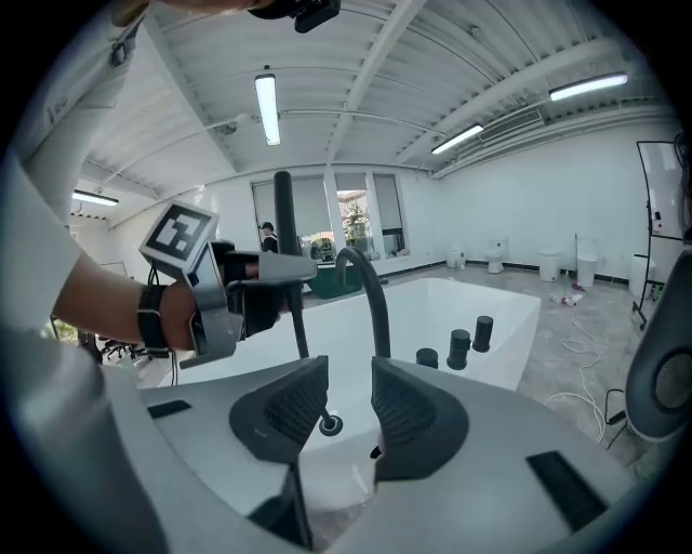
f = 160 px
<question>How far is the spot at (x=444, y=139) from me, looking through this camera?
(1) 3.40 m
(2) 2.29 m</question>
<answer>(2) 2.29 m</answer>
<question>What's the distance from my viewpoint to the spot at (x=466, y=264)?
(1) 1.61 m
(2) 3.69 m
(3) 2.44 m</question>
<answer>(2) 3.69 m</answer>
<question>In terms of depth, which comes first from the camera: the hose at (x=303, y=347) or the spot at (x=368, y=211)?
(1) the hose at (x=303, y=347)
(2) the spot at (x=368, y=211)</question>
<answer>(1) the hose at (x=303, y=347)</answer>
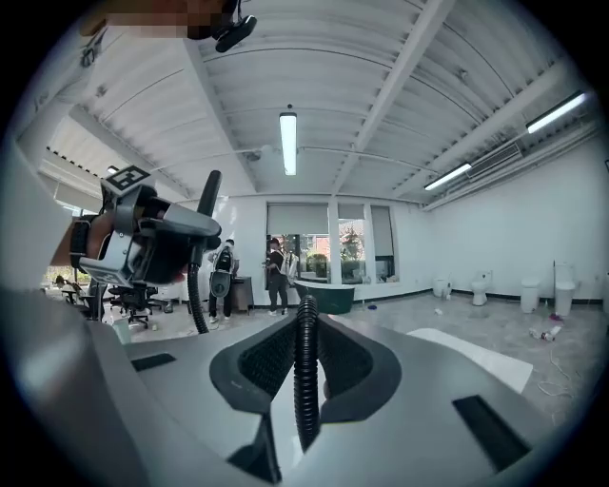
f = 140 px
<question>How far is the spot at (x=297, y=227) from me, looking through this camera?
(1) 0.47 m
(2) 0.92 m
(3) 3.50 m
(4) 1.80 m</question>
<answer>(3) 3.50 m</answer>
<question>What's the distance from my viewpoint to the spot at (x=377, y=307)?
(1) 2.80 m
(2) 4.86 m</question>
<answer>(1) 2.80 m</answer>
<question>In terms of depth, which comes first from the camera: the spot at (x=181, y=221) or the spot at (x=309, y=160)?
(1) the spot at (x=181, y=221)
(2) the spot at (x=309, y=160)</question>
<answer>(1) the spot at (x=181, y=221)</answer>
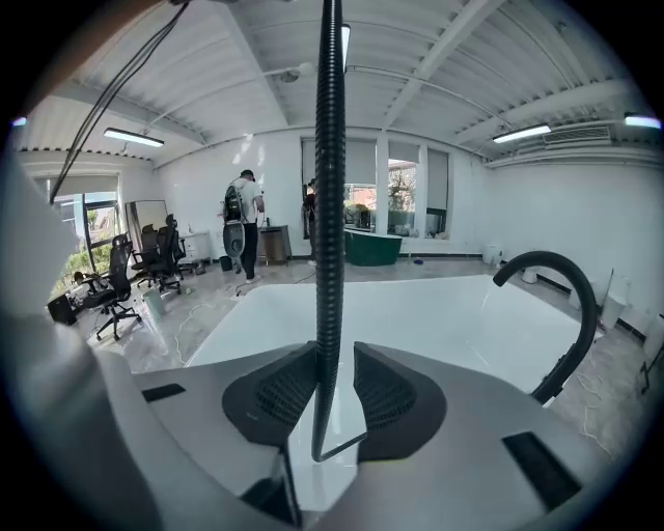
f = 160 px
<question>How far is the spot at (x=284, y=197) from me, looking through this camera?
(1) 9.13 m
(2) 2.88 m
(3) 5.13 m
(4) 1.62 m</question>
<answer>(2) 2.88 m</answer>
<question>What's the distance from my viewpoint to the spot at (x=376, y=308)?
(1) 0.72 m
(2) 0.49 m
(3) 0.33 m
(4) 0.22 m</question>
<answer>(1) 0.72 m</answer>
